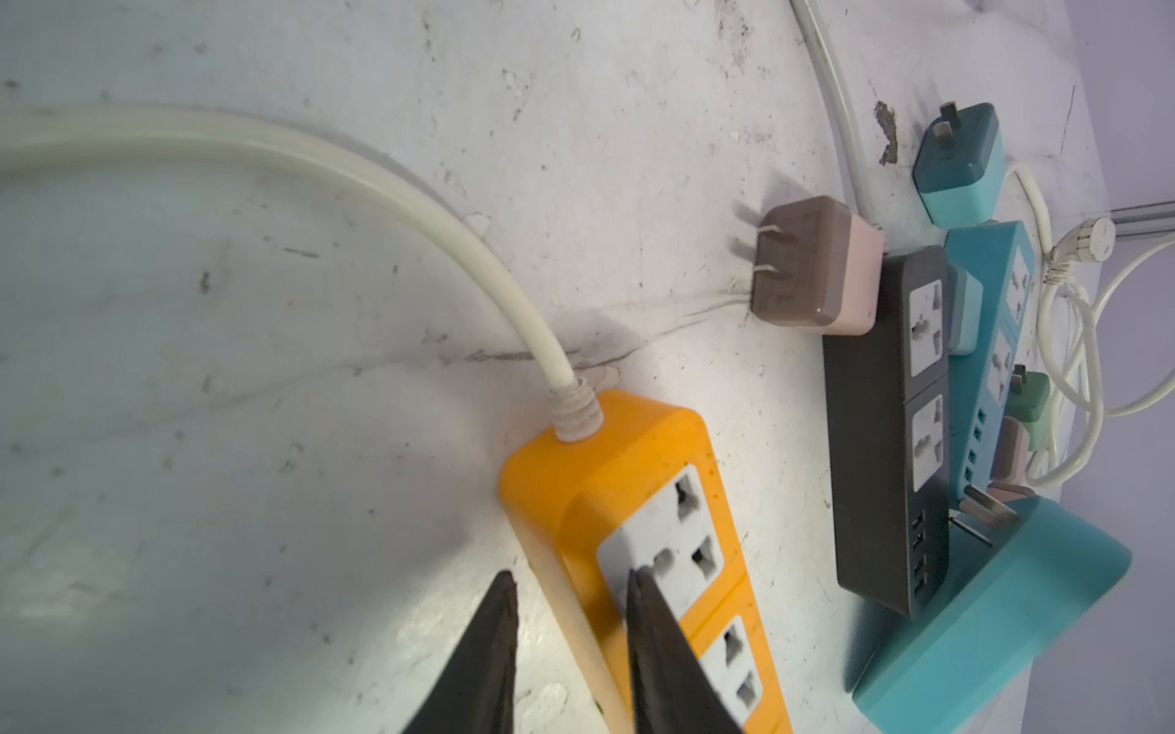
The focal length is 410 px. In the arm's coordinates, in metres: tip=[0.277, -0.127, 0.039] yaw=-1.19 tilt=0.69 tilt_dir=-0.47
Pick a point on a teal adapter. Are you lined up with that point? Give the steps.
Teal adapter: pixel (961, 166)
Where the gripper would land if lowered vertically: (574, 599)
Gap right in the image ~ 0.231 m
Gap up in the image ~ 0.139 m
Image right, in the arm's axes = (cos(yaw), sin(yaw)) = (cos(-1.19), sin(-1.19)) = (0.372, -0.928)
Image up, in the arm's axes = (-sin(yaw), cos(yaw)) = (0.928, 0.372)
Move = gap right * image right + gap up * image up = 0.231 * (0.372, -0.928) + 0.139 * (0.928, 0.372) = (0.215, -0.163) m
Goal = tip + move = (0.277, -0.127) + (0.215, -0.163) = (0.492, -0.290) m
Distance to move = sqrt(0.215**2 + (-0.163)**2) = 0.270 m
Lined up (within 0.02 m)? 0.270 >= 0.02, so no
